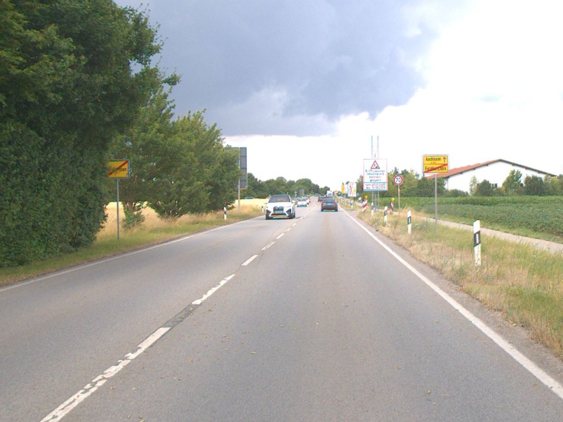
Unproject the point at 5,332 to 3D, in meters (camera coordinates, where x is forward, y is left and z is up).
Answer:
(9.05, 3.21, -1.36)

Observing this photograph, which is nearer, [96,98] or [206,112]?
[96,98]

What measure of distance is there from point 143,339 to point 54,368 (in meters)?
1.46

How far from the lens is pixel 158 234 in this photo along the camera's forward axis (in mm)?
31400

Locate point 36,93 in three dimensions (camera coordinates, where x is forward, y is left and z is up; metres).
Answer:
(15.83, 5.04, 2.32)

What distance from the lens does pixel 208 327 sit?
29.1 feet

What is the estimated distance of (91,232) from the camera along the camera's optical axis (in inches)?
967

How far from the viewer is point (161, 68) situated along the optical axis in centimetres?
2276

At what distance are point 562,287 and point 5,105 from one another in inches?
456

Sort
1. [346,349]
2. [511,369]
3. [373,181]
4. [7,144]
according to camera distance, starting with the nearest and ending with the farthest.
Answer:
1. [511,369]
2. [346,349]
3. [7,144]
4. [373,181]

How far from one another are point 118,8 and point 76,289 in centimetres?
625

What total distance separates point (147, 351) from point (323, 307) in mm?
3514

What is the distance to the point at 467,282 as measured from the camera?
491 inches

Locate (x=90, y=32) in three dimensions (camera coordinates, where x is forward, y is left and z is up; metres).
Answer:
(16.96, 4.25, 3.79)

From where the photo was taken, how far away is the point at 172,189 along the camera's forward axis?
43225 millimetres

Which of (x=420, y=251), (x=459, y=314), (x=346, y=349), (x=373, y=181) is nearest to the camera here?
(x=346, y=349)

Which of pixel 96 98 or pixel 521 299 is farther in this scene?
pixel 96 98

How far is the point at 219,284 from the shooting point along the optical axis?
13.1 m

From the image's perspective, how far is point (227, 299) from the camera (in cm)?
1134

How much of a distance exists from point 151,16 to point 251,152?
45367 mm

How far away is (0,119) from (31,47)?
1628 mm

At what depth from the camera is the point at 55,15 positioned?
16.4 m

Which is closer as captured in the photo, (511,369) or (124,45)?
(511,369)
